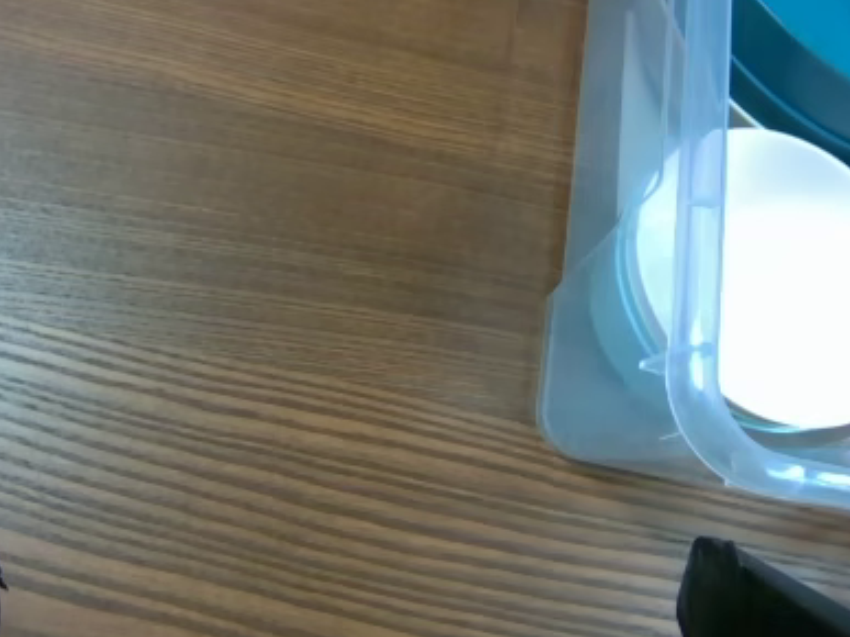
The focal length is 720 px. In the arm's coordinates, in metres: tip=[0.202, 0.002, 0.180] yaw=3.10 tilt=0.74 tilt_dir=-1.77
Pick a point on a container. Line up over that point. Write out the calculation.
Container: pixel (633, 407)
Where the gripper would land: (270, 536)
Offset right in the image ~ 0.128 m
Offset up in the image ~ 0.047 m
Image right, in the arm's axes = (cos(yaw), sin(yaw)) = (cos(3.10), sin(3.10)) = (-0.999, 0.042)
Image up, in the arm's axes = (-sin(yaw), cos(yaw)) = (-0.042, -0.999)
Move = offset right * image right + offset up * image up = 0.128 * (-0.999, 0.042) + 0.047 * (-0.042, -0.999) = (-0.130, -0.042) m
Target = tip + move = (0.202, 0.002) + (-0.130, -0.042) = (0.072, -0.040) m
Length of the move = sqrt((-0.130)**2 + (-0.042)**2) = 0.137 m
Lined up before moving (within 0.02 m)? 0.137 >= 0.02, so no
